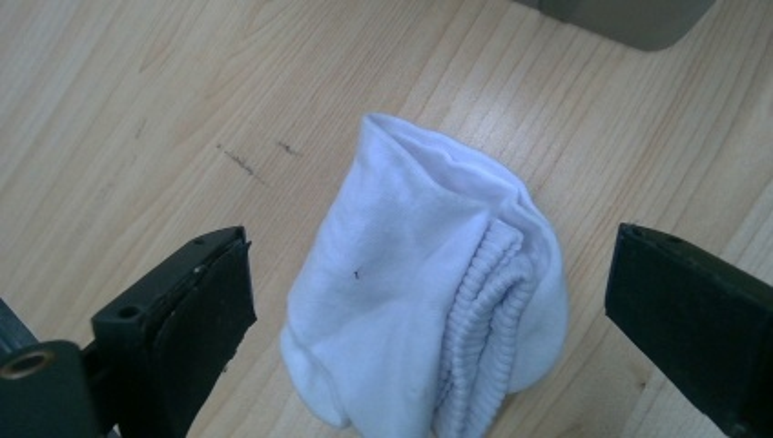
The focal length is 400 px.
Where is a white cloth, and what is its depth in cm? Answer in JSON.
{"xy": [425, 329], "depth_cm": 13.7}
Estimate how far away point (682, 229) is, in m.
0.147
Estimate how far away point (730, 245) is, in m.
0.142
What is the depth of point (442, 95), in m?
0.182
